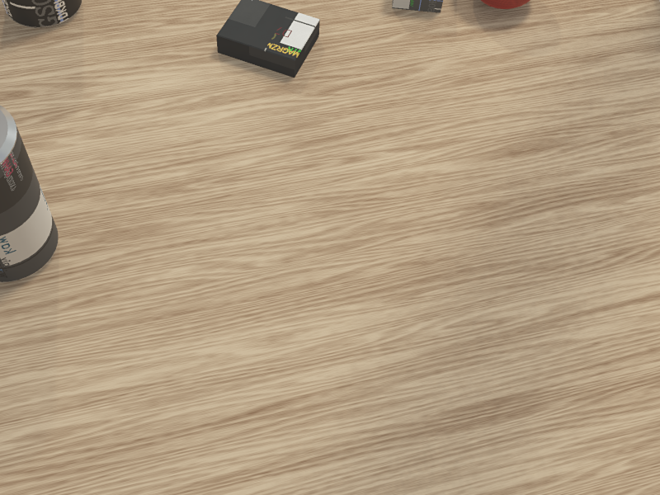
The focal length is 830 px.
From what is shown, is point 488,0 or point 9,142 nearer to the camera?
point 9,142

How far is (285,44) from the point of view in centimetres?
69.0

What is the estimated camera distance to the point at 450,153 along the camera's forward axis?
66.3cm

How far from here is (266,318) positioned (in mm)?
573

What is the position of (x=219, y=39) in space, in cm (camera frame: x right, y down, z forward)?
(-9.3, -17.5, 69.5)

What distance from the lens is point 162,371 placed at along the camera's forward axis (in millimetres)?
547

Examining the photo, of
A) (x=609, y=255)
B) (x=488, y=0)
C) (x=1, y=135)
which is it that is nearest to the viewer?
(x=1, y=135)

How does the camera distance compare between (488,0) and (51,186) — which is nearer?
(51,186)

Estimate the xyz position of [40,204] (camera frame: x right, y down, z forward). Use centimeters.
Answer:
(-19.2, -2.9, 55.0)

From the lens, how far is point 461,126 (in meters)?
0.68

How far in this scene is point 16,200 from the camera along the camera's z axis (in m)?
0.52

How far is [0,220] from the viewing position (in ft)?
1.70

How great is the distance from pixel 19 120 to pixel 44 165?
0.174ft

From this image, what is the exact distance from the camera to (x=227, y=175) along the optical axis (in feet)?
2.10

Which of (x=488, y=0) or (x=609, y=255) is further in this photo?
(x=488, y=0)

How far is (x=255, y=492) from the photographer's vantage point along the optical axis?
19.96 inches

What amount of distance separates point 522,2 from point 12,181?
0.47m

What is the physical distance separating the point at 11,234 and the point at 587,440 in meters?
0.40

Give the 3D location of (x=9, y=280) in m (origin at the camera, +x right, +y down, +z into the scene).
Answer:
(-0.221, 0.022, 0.571)

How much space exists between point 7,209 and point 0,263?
2.12 inches

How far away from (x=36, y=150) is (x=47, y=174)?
0.03m

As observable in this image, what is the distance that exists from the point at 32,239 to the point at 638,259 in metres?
0.43

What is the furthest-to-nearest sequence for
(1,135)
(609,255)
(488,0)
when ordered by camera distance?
(488,0) → (609,255) → (1,135)
